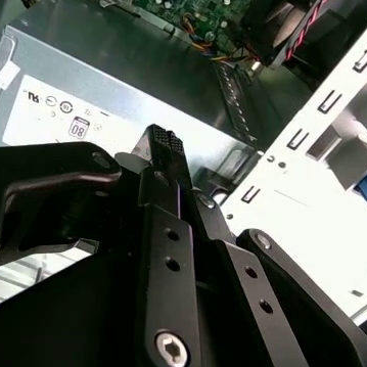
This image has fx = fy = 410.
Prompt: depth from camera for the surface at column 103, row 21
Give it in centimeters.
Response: Looks like 25.9 cm.

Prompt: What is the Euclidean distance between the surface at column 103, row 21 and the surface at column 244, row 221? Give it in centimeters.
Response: Looks like 15.6 cm.

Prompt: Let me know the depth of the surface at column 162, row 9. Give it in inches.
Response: 12.1 in, roughly.

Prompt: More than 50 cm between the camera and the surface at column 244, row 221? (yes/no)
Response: no

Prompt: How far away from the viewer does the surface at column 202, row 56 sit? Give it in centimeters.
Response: About 32.0 cm.

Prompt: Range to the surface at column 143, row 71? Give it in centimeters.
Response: Around 22.3 cm.

